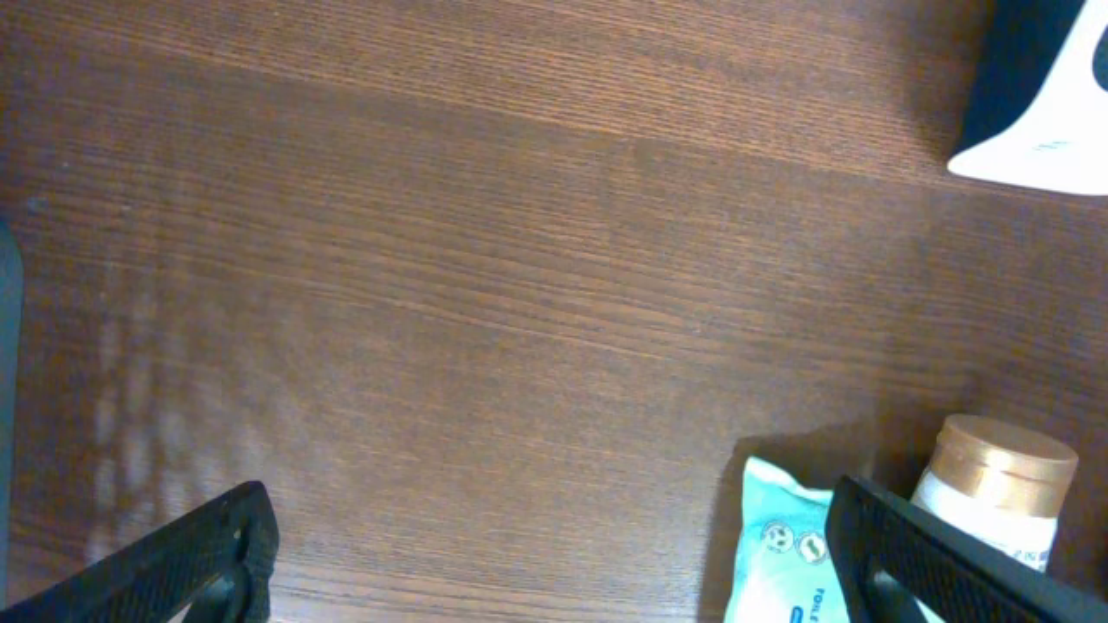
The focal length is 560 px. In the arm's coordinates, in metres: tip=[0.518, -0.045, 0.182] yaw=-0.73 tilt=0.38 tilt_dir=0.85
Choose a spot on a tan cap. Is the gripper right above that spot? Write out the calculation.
Tan cap: at (1010, 466)
Spot straight below the gripper: (555, 348)
Offset right in the image ≈ 0.195 m
Offset up in the image ≈ -0.041 m
Image right, in the arm's axes = (cos(yaw), sin(yaw)) = (cos(-0.73), sin(-0.73)) = (0.745, -0.667)
Image up, in the arm's axes = (-sin(yaw), cos(yaw)) = (0.667, 0.745)
Move = offset right × image right + offset up × image up = 0.195 × (0.745, -0.667) + (-0.041) × (0.667, 0.745) = (0.118, -0.161) m
Target = tip + move = (0.518, -0.045) + (0.118, -0.161) = (0.636, -0.206) m
Distance to move = √(0.118² + (-0.161)²) = 0.200 m
Lined up (within 0.02 m)? 0.200 ≥ 0.02, so no
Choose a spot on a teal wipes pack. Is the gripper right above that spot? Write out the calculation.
Teal wipes pack: at (786, 590)
Spot straight below the gripper: (555, 348)
Offset right in the image ≈ 0.109 m
Offset up in the image ≈ -0.109 m
Image right, in the arm's axes = (cos(yaw), sin(yaw)) = (cos(-0.73), sin(-0.73)) = (0.745, -0.667)
Image up, in the arm's axes = (-sin(yaw), cos(yaw)) = (0.667, 0.745)
Move = offset right × image right + offset up × image up = 0.109 × (0.745, -0.667) + (-0.109) × (0.667, 0.745) = (0.009, -0.154) m
Target = tip + move = (0.518, -0.045) + (0.009, -0.154) = (0.527, -0.199) m
Distance to move = √(0.009² + (-0.154)²) = 0.154 m
Lined up (within 0.02 m)? 0.154 ≥ 0.02, so no
